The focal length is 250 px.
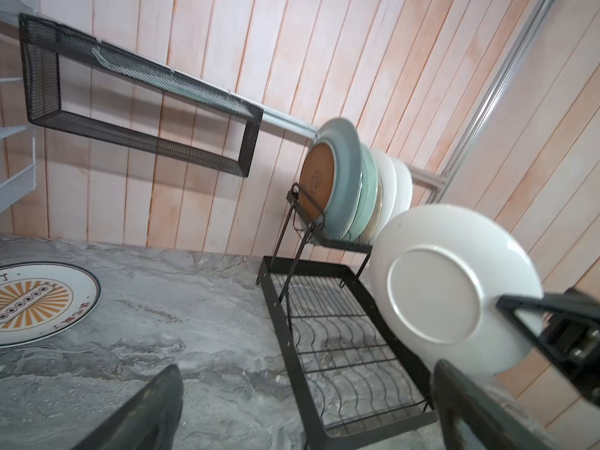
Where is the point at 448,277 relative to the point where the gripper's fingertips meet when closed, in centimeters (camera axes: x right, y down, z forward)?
(16.2, 0.1, 17.9)

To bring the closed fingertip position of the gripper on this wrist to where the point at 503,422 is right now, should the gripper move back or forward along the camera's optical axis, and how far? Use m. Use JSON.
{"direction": "back", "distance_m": 0.031}

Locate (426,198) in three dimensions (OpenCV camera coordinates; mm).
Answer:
(482, -94, 950)

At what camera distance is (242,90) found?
0.60 m

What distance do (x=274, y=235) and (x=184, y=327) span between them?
37.8 centimetres

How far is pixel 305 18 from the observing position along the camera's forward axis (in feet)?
1.93

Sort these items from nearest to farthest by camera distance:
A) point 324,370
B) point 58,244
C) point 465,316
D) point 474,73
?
1. point 465,316
2. point 324,370
3. point 58,244
4. point 474,73

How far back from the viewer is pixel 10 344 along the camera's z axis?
1.168 feet

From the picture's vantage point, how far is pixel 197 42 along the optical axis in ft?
1.75

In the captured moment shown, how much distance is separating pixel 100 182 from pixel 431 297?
0.68 metres

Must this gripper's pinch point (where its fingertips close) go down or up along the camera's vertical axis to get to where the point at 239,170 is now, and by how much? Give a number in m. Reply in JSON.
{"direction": "up", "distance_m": 0.160}

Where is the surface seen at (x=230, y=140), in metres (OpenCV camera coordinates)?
(-0.171, -0.196, 0.637)

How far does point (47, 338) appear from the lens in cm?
38.3

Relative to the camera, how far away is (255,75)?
599 mm

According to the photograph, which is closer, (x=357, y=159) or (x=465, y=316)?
(x=465, y=316)

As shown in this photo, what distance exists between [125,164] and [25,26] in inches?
10.43

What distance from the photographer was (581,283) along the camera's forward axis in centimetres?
60.1

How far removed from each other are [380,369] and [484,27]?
0.94 m

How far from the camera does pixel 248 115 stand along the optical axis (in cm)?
50.4

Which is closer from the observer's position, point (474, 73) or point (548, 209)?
point (548, 209)

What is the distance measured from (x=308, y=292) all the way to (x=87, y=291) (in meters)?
0.47

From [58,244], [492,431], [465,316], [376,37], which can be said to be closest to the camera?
[492,431]

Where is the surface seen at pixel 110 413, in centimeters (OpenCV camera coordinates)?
(-24.8, 23.0, 33.0)

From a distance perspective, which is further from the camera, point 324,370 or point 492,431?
point 324,370

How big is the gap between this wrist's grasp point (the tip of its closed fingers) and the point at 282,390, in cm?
40.4

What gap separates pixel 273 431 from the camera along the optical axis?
1.223 ft

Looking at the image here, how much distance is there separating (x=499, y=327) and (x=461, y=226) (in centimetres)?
10.1
